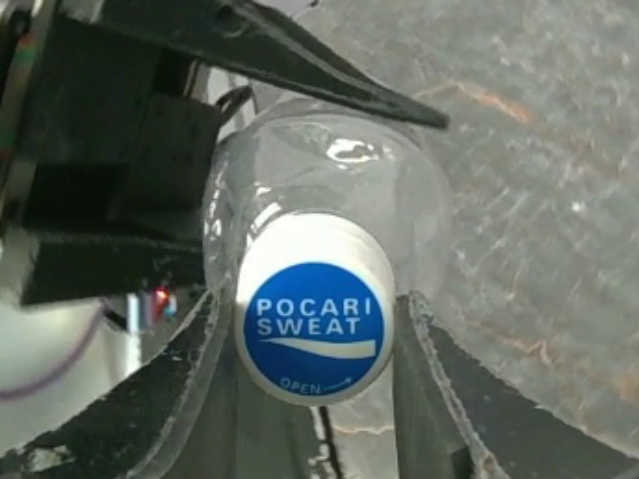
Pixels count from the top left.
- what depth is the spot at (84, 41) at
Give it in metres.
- 0.206 metres
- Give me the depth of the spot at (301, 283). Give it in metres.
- 0.134 metres
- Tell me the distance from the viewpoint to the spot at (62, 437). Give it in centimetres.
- 8.3 centimetres
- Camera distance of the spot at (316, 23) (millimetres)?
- 681 millimetres
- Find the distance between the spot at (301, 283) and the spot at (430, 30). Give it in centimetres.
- 47.8 centimetres
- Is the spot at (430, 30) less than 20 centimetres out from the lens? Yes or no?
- No
